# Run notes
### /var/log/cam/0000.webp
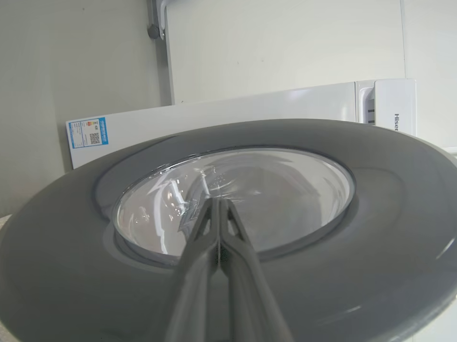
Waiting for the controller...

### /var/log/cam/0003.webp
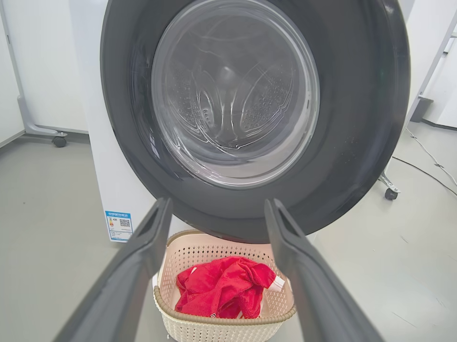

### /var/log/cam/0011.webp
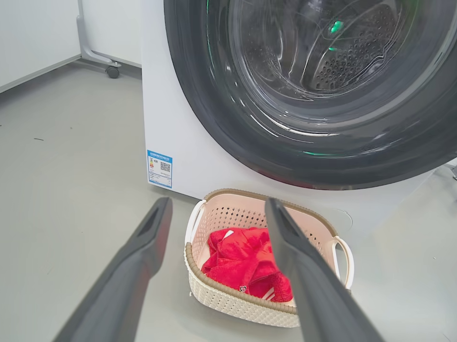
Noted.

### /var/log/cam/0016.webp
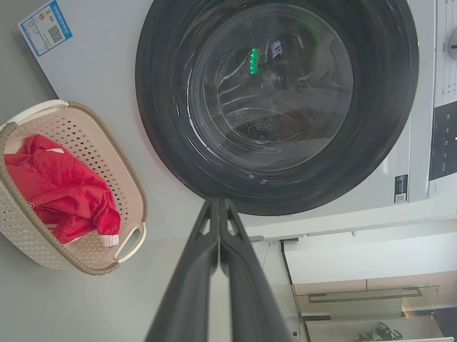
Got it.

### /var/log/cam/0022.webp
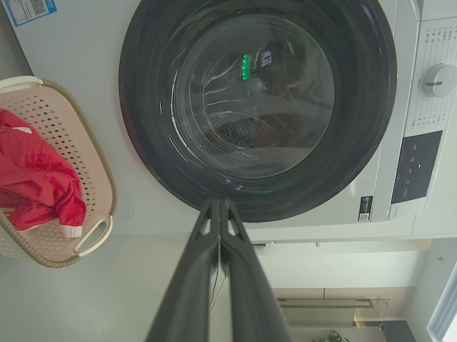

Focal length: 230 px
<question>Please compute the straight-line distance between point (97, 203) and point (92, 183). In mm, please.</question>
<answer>39 mm</answer>
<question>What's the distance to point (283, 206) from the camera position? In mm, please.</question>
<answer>433 mm</answer>
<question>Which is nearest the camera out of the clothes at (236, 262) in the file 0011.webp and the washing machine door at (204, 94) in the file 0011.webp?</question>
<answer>the washing machine door</answer>
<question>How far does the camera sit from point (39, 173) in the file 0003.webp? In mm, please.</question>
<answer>783 mm</answer>
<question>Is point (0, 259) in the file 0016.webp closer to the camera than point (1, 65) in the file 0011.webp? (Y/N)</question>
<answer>Y</answer>
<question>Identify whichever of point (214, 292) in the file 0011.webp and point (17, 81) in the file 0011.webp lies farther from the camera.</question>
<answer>point (17, 81) in the file 0011.webp</answer>
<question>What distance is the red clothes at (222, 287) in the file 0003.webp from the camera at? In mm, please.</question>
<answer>439 mm</answer>
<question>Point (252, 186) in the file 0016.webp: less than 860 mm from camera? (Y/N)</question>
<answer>Y</answer>
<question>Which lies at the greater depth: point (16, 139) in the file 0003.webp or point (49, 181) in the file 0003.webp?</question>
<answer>point (16, 139) in the file 0003.webp</answer>
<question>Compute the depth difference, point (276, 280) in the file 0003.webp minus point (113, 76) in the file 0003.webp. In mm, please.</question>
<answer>139 mm</answer>
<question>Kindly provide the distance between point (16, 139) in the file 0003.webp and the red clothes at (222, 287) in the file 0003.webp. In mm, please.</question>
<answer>1059 mm</answer>
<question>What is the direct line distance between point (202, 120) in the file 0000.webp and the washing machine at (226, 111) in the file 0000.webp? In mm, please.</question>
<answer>54 mm</answer>
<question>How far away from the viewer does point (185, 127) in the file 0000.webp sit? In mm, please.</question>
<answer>480 mm</answer>
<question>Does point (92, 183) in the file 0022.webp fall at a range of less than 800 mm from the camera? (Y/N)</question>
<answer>Y</answer>
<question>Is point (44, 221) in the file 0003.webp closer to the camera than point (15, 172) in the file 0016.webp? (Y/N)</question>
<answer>N</answer>
